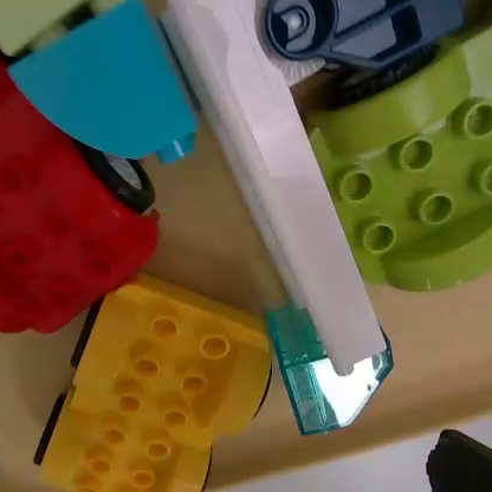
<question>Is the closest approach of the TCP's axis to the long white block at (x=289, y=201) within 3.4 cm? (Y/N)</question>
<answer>N</answer>
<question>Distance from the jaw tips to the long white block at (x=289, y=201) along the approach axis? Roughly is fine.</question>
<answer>0.04 m</answer>
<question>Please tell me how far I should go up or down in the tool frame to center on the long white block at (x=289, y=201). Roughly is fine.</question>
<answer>0.04 m up</answer>
